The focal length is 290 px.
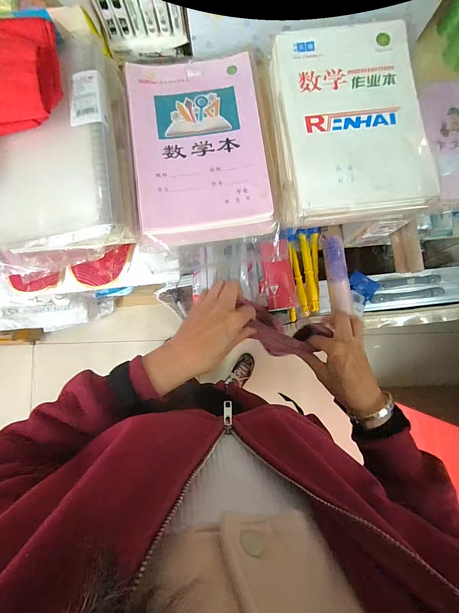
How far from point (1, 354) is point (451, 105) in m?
1.79

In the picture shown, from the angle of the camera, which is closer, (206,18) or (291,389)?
(206,18)

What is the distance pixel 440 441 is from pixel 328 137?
920 mm

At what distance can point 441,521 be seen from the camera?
12.68 inches

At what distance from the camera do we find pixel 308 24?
0.41 m

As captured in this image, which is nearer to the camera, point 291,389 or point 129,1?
point 129,1

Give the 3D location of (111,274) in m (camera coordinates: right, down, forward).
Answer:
(-0.238, -0.064, 0.579)

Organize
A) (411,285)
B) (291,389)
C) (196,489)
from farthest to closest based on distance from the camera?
(291,389) → (411,285) → (196,489)

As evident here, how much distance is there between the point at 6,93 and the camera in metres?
0.36

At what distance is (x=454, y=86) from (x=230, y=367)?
3.862ft

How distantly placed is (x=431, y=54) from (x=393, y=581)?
0.75 m

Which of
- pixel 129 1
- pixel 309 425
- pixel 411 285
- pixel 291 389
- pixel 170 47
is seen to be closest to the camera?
pixel 309 425

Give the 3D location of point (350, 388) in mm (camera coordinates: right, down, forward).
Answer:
(155, 105, 368)

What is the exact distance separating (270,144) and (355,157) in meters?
0.12

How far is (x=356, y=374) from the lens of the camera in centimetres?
37.5

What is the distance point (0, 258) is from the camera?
385 millimetres

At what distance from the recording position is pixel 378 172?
36.7 cm

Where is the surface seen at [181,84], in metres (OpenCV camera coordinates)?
(-0.073, -0.334, 0.433)

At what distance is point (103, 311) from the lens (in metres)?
1.30

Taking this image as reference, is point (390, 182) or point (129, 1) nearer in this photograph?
point (390, 182)

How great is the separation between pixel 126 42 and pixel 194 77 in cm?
12.7

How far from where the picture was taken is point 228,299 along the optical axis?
1.233 feet

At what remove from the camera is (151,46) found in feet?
1.49
